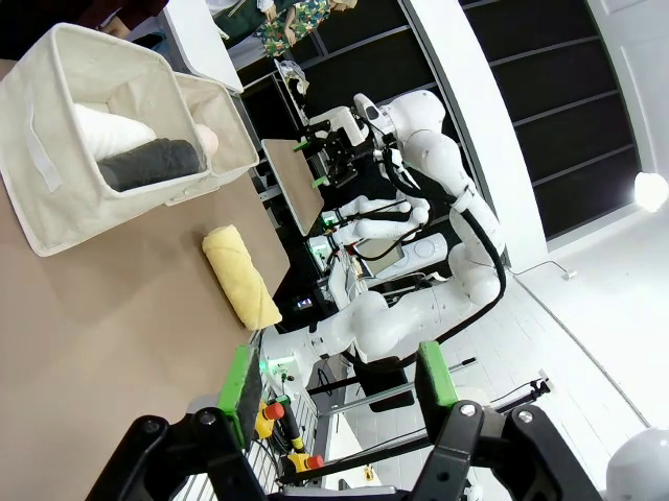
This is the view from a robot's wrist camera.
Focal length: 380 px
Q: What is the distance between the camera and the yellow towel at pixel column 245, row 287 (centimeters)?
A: 71.5 centimeters
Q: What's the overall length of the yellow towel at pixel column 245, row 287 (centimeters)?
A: 21.4 centimeters
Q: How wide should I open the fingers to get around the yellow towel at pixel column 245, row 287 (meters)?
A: 0.074 meters
